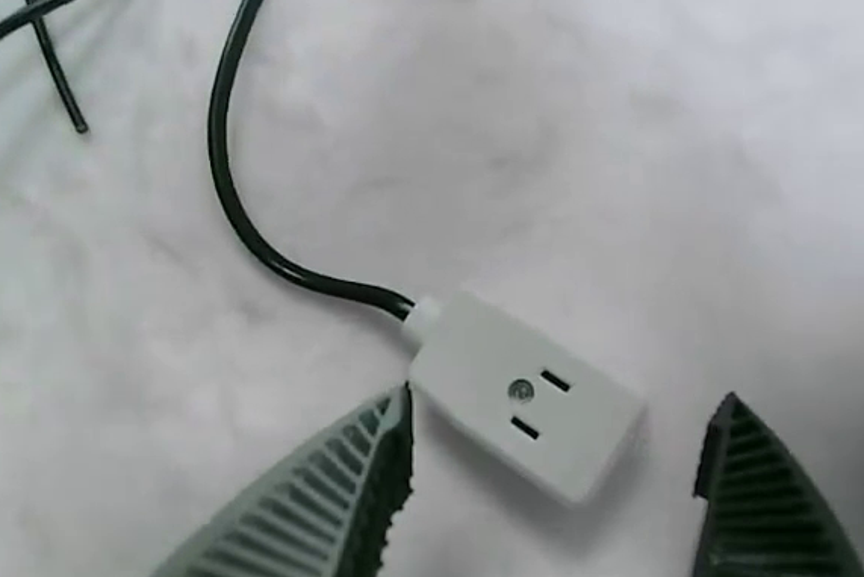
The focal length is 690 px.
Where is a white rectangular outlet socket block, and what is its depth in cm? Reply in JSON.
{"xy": [507, 386], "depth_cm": 13.4}
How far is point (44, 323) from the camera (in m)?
0.171
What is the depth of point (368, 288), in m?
0.155
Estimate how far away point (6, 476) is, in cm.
17.2
